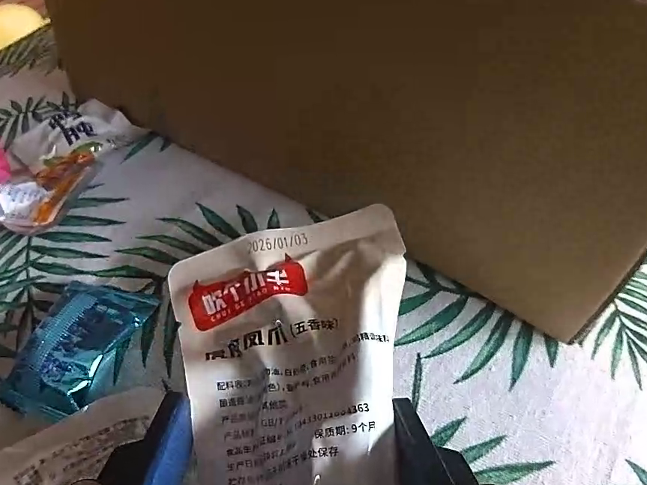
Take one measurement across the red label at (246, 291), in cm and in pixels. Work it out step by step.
Real size: about 3.5 cm
Edge pixels: (190, 310), (304, 272)
Size in pixels = sqrt((304 - 190)^2 + (310 - 272)^2) = 120 px
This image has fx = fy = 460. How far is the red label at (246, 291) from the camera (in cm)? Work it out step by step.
Depth = focal length * real size / size in pixels = 460 * 3.5 / 120 = 13.4 cm
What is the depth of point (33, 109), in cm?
25.5
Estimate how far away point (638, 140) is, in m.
0.085
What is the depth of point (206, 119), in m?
0.189
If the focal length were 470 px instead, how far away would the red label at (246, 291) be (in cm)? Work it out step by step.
Depth = focal length * real size / size in pixels = 470 * 3.5 / 120 = 13.7 cm
